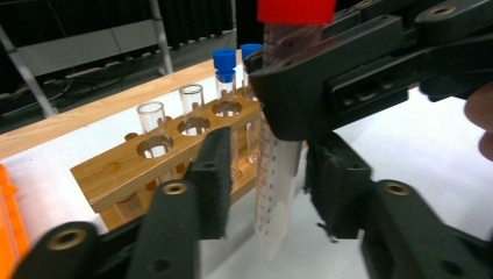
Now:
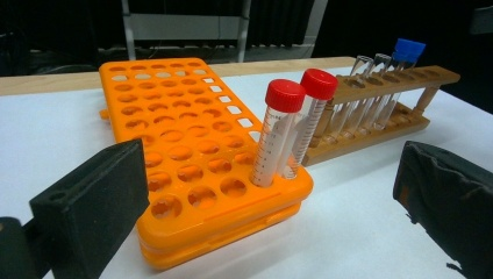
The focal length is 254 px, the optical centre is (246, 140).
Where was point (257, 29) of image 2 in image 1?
[179, 26]
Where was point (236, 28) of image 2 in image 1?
[152, 32]
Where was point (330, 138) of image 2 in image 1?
hidden
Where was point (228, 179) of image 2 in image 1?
out of view
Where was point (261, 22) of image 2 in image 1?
[181, 17]
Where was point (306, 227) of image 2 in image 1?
out of view
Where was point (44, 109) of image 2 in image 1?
out of view
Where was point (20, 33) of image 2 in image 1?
out of view
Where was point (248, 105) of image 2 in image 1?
hidden
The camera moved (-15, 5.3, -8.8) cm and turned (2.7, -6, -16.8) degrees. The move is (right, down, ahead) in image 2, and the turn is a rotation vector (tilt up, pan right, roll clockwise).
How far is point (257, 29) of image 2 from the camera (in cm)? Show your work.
In image 1: (179, 26)
Lens distortion: small
With the camera's turn undone = (179, 26) rotated by (-2.7, 6, 16.8) degrees = (240, 31)
Shift in x = 240 - 257 = -17 px
Pixels from centre = 240 - 246 = -6 px
Depth = (focal length * move right - pixels from centre * move ahead) / shift = (254 * (-15) - (-6) * (-8.8)) / (-17) = (-3810 - 52.8) / (-17) = -3862.8 / (-17) = 227.2 cm
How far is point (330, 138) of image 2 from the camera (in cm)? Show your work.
In image 1: hidden, so can't triangulate
Depth by eye ≈ 28.9 cm
